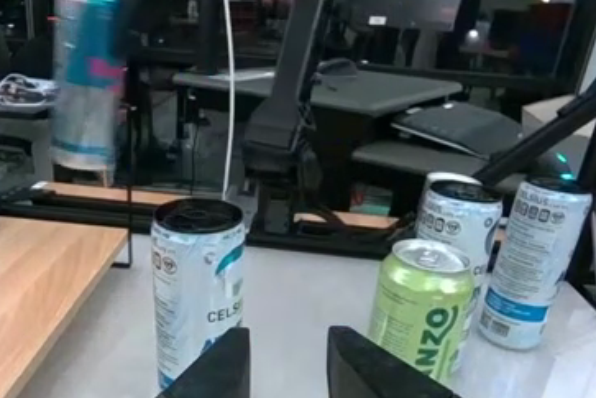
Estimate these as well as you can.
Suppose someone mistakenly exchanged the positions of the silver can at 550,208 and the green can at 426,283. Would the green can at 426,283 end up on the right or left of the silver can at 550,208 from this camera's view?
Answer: Right.
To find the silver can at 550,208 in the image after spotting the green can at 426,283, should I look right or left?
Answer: Right.
